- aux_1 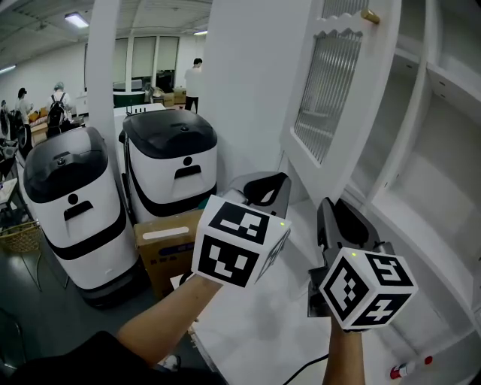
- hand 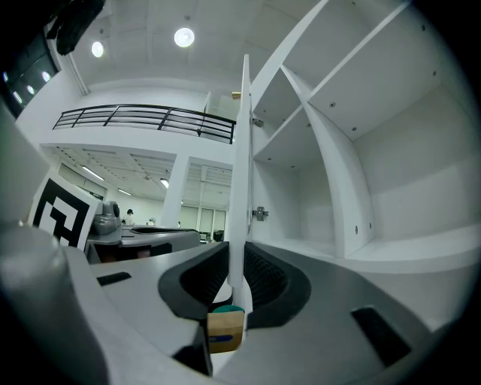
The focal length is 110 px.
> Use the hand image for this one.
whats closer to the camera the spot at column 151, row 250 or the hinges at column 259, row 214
spot at column 151, row 250
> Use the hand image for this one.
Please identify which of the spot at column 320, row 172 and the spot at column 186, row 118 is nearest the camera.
spot at column 320, row 172
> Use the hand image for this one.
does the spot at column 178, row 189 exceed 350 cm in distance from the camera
No.
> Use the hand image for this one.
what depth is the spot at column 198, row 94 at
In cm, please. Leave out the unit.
258.7
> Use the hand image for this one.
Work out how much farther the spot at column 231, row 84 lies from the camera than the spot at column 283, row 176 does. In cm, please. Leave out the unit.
201.4
